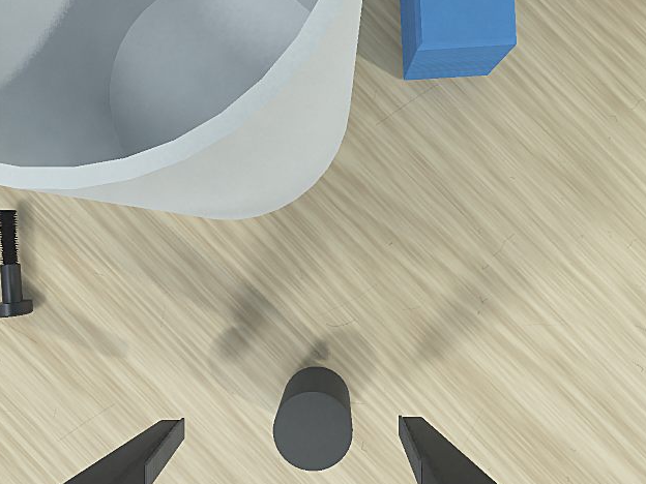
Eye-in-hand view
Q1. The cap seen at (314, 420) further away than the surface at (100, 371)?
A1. no

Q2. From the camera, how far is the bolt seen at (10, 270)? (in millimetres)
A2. 140 millimetres

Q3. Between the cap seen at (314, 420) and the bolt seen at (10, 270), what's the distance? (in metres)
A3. 0.118 metres

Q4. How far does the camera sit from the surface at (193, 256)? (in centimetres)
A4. 14.6 centimetres

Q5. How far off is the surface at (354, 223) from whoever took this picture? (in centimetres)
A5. 14.4 centimetres

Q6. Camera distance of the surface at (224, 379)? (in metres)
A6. 0.146 metres

